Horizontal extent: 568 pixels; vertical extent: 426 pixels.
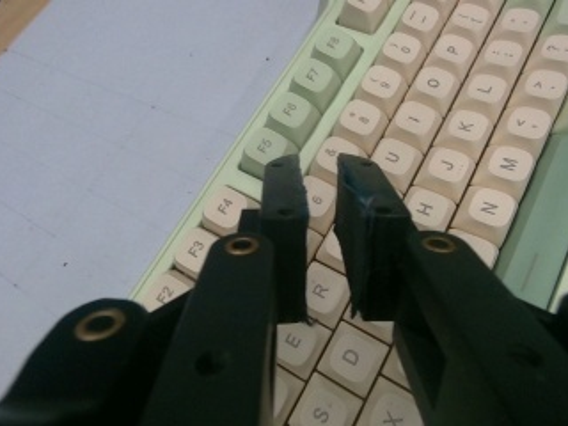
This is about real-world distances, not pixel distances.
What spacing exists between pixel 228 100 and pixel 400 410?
17.5cm

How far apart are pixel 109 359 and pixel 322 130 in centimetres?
12.3

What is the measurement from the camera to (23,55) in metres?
0.281

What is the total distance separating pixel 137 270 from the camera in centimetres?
18.8

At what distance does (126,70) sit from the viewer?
249 millimetres

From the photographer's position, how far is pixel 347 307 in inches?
5.13

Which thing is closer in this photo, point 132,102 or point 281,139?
point 281,139

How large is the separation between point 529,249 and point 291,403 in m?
0.091

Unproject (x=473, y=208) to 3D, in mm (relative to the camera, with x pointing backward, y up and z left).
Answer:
(-130, 2, -65)

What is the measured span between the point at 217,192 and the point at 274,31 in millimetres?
135

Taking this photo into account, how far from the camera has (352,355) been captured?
12.0cm

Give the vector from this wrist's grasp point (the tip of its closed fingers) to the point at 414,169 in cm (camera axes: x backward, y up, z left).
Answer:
(-3.7, 1.2, -4.1)

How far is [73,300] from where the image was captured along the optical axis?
0.623 feet

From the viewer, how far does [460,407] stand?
56mm

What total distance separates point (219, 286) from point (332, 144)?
95 millimetres

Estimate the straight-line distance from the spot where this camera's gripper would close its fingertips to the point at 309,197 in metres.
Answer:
0.034

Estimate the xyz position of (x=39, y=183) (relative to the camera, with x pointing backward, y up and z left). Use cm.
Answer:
(-22.7, 1.7, 14.1)

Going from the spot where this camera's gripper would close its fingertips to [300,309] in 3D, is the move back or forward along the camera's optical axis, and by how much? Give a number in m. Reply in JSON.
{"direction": "back", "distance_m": 0.019}

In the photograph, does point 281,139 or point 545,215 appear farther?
point 281,139

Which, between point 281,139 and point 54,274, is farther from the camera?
point 54,274

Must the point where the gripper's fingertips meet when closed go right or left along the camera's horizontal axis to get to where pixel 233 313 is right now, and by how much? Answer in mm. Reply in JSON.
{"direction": "left", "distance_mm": 17}

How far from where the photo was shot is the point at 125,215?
203mm

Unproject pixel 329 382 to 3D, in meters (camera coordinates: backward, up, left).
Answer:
(-0.120, -0.053, -0.014)

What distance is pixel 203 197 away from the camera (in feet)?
0.511

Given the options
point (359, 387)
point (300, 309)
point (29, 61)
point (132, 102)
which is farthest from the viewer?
point (29, 61)

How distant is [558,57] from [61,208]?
9.71 inches

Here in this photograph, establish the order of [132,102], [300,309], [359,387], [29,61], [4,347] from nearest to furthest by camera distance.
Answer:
[300,309] < [359,387] < [4,347] < [132,102] < [29,61]
